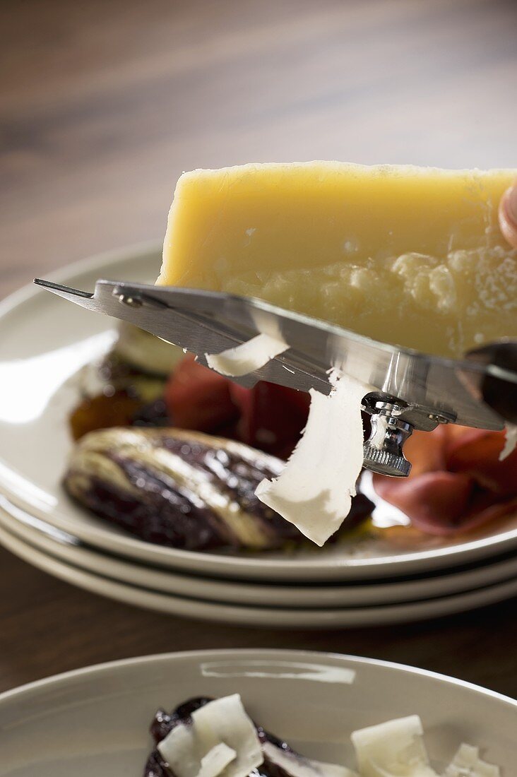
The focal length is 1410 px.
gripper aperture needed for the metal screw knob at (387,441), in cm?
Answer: 1.2
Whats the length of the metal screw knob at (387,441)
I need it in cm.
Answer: 1.9
